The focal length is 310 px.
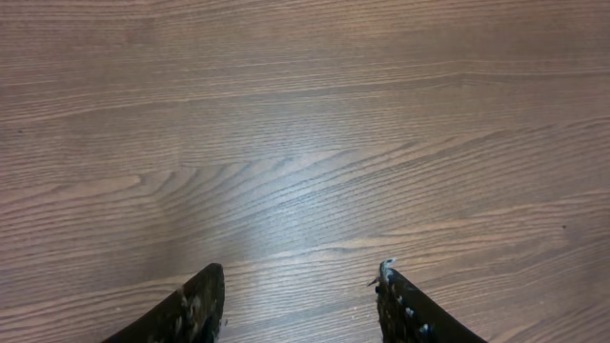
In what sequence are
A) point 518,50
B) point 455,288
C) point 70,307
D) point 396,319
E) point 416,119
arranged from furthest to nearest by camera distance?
point 518,50, point 416,119, point 455,288, point 70,307, point 396,319

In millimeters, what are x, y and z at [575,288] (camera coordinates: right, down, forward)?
(408, 176, 465)

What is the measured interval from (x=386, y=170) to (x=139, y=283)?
0.339 m

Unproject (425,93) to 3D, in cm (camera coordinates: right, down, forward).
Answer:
(18.4, -12.2, 47.6)

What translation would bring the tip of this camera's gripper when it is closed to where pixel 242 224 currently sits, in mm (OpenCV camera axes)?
(-78, 30, 286)

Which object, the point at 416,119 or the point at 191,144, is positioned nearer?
the point at 191,144

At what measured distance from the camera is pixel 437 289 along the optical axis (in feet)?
1.372

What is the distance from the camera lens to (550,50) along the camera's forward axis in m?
0.553

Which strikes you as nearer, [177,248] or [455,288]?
[177,248]

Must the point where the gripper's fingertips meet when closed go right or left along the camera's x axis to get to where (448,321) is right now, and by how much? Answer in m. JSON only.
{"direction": "right", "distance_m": 0.030}

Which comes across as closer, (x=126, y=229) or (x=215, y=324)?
(x=215, y=324)

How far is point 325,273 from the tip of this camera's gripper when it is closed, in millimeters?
312

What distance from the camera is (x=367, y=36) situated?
18.70 inches

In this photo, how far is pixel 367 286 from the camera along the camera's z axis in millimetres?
399

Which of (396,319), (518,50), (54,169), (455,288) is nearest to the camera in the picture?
(396,319)

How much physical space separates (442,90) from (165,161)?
16.46 inches

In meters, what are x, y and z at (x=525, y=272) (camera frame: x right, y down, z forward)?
(0.323, 0.147, 0.452)

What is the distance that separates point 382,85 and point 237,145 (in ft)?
0.764

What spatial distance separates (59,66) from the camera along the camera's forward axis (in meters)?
0.373

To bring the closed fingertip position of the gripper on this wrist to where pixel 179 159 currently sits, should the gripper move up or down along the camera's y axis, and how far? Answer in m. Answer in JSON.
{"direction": "up", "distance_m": 0.050}

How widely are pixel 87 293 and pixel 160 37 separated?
322 millimetres

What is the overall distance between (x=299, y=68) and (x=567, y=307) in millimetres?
530

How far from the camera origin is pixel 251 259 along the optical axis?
37.5cm

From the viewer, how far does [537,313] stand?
443 mm

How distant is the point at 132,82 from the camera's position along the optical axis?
0.387 meters

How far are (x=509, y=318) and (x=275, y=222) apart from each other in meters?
0.358

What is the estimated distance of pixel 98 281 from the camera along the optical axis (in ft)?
1.105
